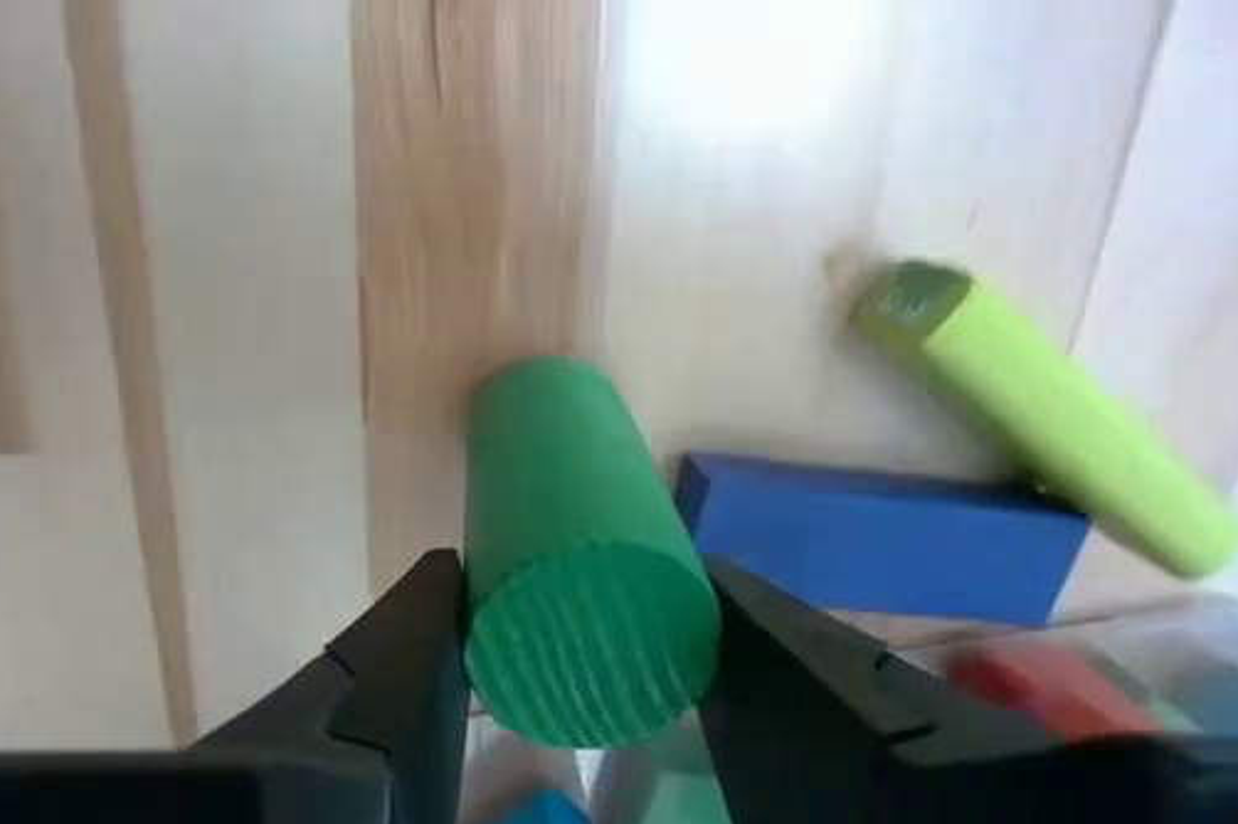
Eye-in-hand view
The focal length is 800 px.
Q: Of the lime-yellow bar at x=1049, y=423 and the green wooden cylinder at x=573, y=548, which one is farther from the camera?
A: lime-yellow bar
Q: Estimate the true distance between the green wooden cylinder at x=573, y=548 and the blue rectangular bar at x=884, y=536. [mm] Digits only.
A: 84
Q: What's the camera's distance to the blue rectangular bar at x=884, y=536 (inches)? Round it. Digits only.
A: 6
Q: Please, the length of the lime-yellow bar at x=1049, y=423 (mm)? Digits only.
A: 77
